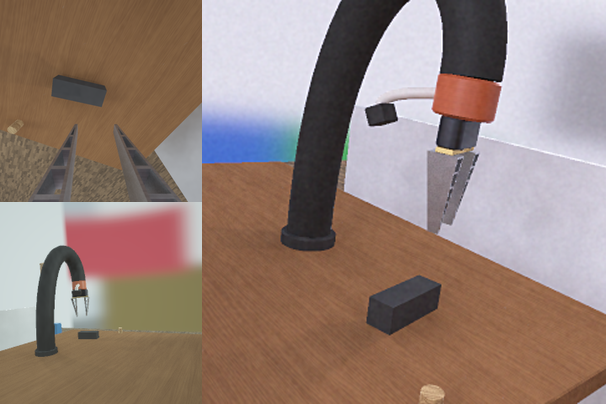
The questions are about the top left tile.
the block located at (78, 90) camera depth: 7.8 inches
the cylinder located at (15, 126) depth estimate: 9.0 inches
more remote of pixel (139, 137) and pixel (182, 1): pixel (139, 137)
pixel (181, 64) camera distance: 9.2 inches
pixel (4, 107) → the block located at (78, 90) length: 7.9 inches
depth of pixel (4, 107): 9.2 inches
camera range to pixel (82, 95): 8.0 inches
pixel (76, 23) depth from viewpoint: 7.2 inches
